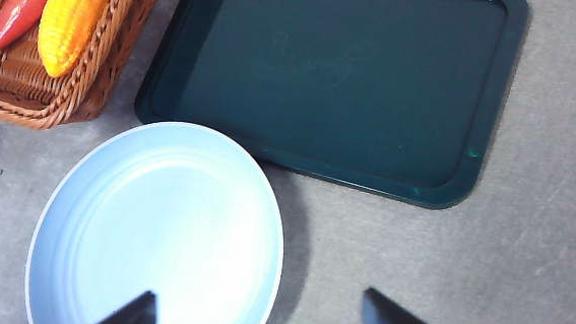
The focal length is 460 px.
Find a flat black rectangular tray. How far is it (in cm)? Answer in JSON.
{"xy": [332, 79], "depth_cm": 33.3}
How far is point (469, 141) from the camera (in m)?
0.29
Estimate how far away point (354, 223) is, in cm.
30.1
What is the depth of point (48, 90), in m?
0.41
